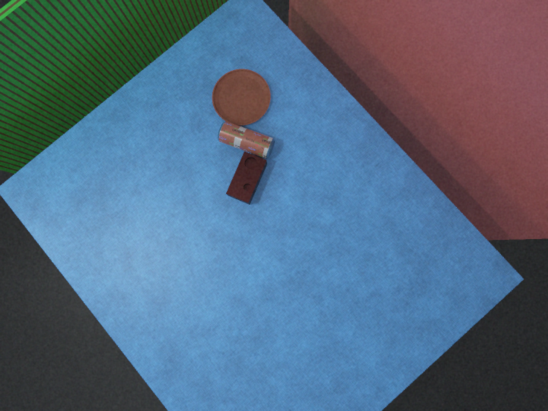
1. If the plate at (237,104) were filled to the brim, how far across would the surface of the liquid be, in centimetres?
14.4 cm
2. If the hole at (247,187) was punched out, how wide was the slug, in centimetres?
1.8 cm
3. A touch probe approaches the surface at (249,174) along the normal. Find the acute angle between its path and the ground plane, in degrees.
90°
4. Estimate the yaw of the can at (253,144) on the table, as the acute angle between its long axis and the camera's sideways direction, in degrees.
21°
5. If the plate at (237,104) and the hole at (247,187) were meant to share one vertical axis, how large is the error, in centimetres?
24.1 cm
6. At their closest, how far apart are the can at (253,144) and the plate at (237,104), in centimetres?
0.8 cm
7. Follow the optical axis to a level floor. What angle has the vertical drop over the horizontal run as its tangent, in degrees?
84°
